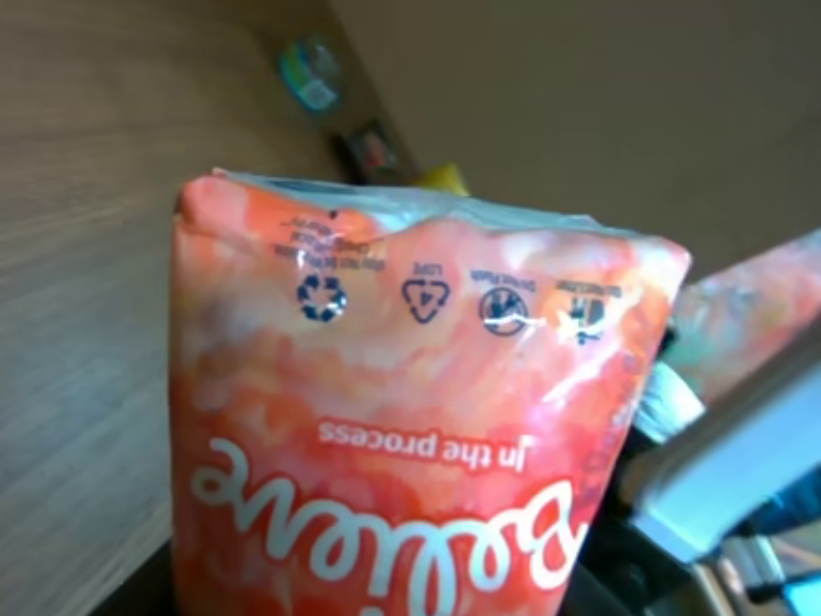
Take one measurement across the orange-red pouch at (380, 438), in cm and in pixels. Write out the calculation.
True size ≈ 5.2 cm
Edges: (170, 411), (610, 468)
Size in the image = √((610 − 170)² + (468 − 411)²) = 444 px
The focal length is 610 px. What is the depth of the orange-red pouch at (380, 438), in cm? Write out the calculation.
Distance = focal length × true size ÷ size in the image = 610 × 5.2 ÷ 444 = 7.1 cm
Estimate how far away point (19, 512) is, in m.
0.22
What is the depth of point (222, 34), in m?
0.52
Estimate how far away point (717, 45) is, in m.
0.73
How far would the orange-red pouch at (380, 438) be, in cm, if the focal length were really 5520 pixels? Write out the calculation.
Distance = focal length × true size ÷ size in the image = 5520 × 5.2 ÷ 444 = 64.6 cm
